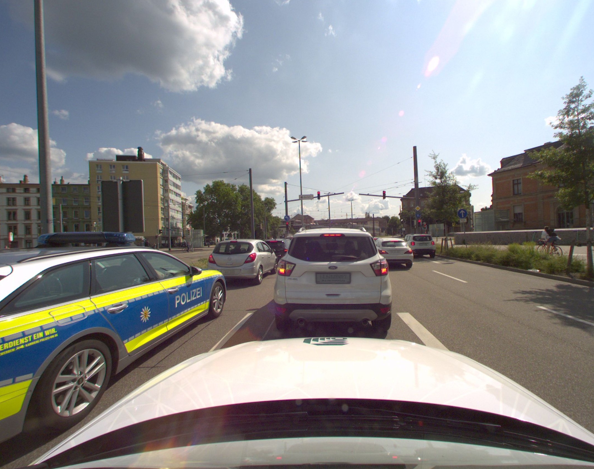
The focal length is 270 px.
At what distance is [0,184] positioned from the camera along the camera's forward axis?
70.6 meters

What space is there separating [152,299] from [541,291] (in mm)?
8701

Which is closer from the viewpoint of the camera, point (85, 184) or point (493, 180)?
point (493, 180)

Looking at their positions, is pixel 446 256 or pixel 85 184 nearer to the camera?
pixel 446 256

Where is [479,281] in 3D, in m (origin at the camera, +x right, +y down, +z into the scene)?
(5.91, 1.51, 8.10)

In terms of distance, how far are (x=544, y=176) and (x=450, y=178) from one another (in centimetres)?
1074

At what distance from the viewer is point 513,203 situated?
39467 millimetres

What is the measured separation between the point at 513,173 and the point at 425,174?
3241 centimetres

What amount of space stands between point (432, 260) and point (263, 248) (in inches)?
426

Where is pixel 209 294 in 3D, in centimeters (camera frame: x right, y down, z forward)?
(-154, 106, 500)

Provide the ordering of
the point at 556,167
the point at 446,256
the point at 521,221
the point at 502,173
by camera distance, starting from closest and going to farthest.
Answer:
the point at 556,167 → the point at 446,256 → the point at 521,221 → the point at 502,173

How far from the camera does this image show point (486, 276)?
903 centimetres

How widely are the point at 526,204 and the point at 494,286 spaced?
4262 centimetres

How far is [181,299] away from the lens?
13.0 feet

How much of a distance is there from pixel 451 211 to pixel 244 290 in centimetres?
1577

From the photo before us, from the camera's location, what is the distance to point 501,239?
25.3m

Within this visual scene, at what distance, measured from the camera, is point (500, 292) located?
647cm

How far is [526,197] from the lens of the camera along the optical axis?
3765cm

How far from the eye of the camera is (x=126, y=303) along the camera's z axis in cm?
303

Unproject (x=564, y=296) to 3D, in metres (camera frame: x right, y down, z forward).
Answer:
(6.41, 1.47, 5.82)

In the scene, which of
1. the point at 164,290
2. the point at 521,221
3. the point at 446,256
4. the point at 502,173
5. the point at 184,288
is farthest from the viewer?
the point at 502,173

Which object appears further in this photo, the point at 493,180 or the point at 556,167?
the point at 493,180

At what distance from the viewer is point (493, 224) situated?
33973 millimetres
